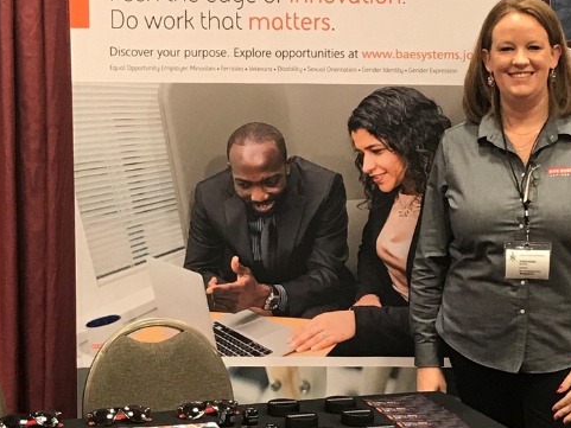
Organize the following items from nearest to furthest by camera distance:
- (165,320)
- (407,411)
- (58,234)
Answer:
(407,411)
(165,320)
(58,234)

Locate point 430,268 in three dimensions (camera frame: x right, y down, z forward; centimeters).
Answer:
(36, 14, 223)

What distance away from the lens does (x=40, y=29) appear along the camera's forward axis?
106 inches

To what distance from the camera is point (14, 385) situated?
273cm

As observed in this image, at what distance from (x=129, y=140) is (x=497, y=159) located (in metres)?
1.05

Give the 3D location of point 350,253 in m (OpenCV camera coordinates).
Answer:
(0.20, 0.12, 2.71)

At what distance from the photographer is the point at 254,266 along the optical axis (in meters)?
2.66

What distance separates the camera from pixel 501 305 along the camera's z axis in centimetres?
209

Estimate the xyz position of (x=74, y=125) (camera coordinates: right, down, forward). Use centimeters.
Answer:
(-59, -25, 253)

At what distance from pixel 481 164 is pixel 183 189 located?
2.99 ft

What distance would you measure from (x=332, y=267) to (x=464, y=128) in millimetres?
680

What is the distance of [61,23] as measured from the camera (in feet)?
8.90

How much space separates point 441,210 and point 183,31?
2.97 feet

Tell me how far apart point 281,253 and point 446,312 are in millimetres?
640

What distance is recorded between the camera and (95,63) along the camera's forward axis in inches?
99.6

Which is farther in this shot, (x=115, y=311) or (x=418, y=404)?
(x=115, y=311)

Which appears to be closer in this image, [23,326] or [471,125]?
[471,125]

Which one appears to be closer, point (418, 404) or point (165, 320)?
point (418, 404)

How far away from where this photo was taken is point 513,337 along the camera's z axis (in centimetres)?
208

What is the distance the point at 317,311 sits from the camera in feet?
8.81

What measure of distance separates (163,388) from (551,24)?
129 centimetres

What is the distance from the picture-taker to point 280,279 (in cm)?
267

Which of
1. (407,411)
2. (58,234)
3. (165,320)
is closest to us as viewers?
(407,411)
